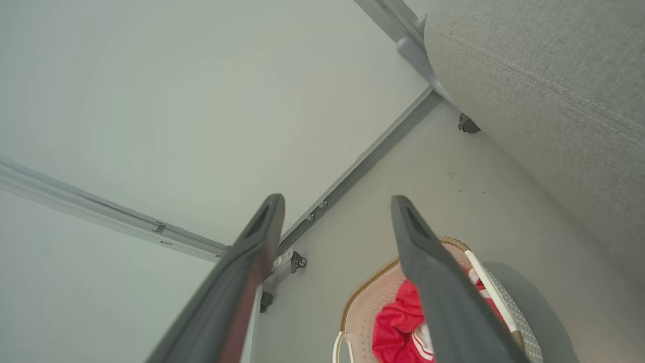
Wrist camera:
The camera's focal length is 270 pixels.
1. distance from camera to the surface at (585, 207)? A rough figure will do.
0.24 m from the camera.
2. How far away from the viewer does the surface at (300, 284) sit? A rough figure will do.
0.97 m or so.
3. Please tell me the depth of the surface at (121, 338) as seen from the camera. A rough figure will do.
Approximately 0.67 m.
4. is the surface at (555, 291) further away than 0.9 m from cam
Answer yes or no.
no
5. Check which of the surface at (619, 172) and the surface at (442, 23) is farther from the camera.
It's the surface at (442, 23).
